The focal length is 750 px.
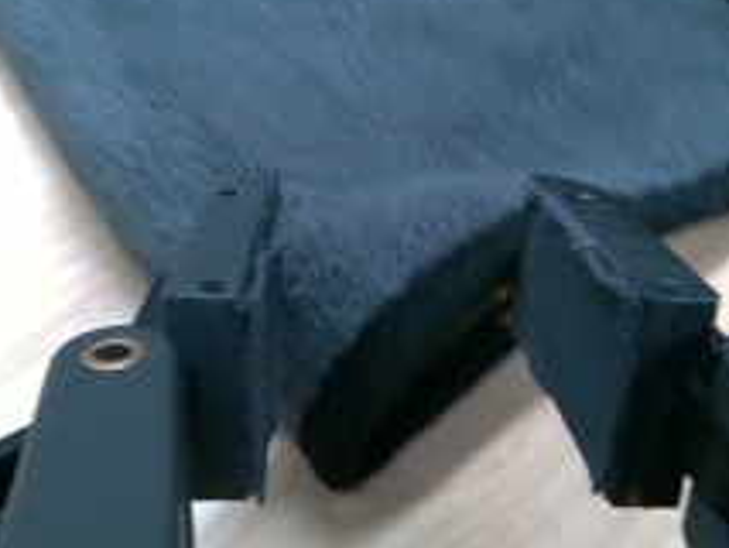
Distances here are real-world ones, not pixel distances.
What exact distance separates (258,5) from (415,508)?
120 mm

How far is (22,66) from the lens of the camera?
0.163m

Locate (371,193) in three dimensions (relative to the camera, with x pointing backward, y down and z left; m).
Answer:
(-0.142, -0.015, -0.001)

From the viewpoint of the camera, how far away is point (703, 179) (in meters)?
0.162

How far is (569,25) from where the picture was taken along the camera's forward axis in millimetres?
183

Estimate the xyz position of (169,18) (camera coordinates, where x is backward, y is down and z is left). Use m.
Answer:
(-0.172, -0.061, 0.047)

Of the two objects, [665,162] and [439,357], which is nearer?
[439,357]

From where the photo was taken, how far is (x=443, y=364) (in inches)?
5.27

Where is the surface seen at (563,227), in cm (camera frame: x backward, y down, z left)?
(-9.4, -0.6, -2.5)

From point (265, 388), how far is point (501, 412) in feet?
0.215

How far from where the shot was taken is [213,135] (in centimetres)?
15.4

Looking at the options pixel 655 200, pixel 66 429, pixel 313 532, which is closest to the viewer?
pixel 66 429

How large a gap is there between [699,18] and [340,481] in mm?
146

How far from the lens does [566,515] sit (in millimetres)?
131

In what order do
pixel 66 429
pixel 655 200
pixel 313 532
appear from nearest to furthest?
pixel 66 429
pixel 313 532
pixel 655 200

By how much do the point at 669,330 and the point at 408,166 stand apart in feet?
0.281

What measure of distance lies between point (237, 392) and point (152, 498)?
2.2 centimetres

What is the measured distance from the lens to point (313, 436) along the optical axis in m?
0.109

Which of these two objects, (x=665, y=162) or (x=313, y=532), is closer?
(x=313, y=532)

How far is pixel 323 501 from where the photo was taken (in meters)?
0.127

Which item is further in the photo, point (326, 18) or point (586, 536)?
point (326, 18)

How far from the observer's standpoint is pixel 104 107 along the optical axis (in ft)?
0.506
